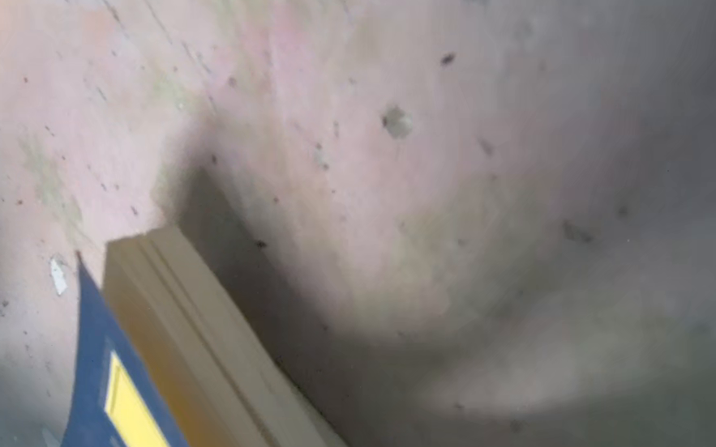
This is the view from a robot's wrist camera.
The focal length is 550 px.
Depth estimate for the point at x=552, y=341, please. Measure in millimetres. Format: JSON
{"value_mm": 76}

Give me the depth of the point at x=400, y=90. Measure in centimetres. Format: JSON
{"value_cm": 8.5}

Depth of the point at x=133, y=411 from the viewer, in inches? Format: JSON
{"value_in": 4.4}

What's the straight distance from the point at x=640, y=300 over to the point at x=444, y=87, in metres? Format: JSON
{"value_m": 0.038}

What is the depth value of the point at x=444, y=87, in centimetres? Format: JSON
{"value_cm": 8.0}

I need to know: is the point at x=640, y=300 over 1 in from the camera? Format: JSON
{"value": true}

